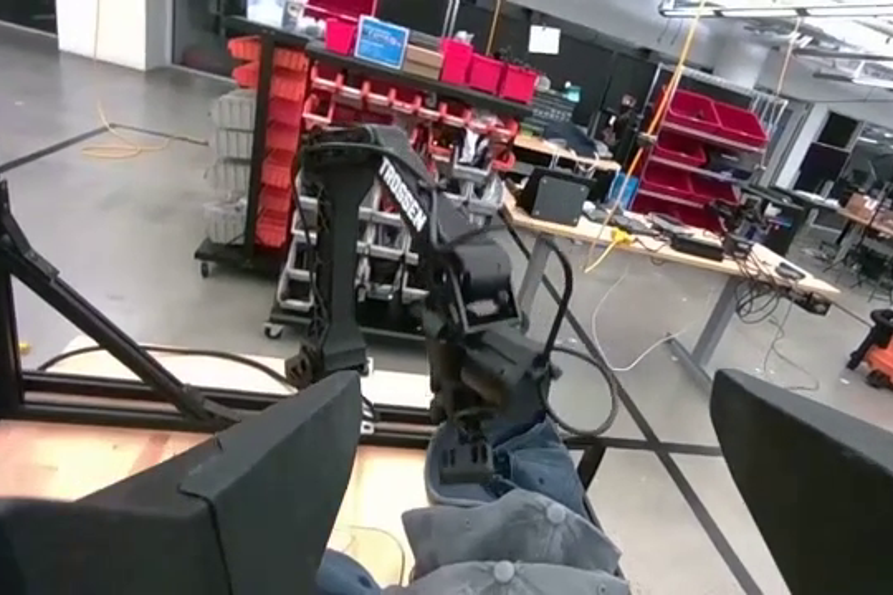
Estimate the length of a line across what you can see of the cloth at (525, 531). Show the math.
Real span: about 16.4 cm
Edge pixels: (408, 535), (598, 530)
Span in pixels = sqrt((598 - 408)^2 + (535 - 530)^2) = 190 px
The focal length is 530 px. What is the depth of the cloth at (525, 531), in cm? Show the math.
Depth = focal length * real span / span in pixels = 530 * 16.4 / 190 = 45.7 cm
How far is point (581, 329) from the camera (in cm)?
330.6
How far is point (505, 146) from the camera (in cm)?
225.5
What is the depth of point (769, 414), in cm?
8.6
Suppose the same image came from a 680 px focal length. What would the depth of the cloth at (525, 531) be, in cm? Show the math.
Depth = focal length * real span / span in pixels = 680 * 16.4 / 190 = 58.7 cm
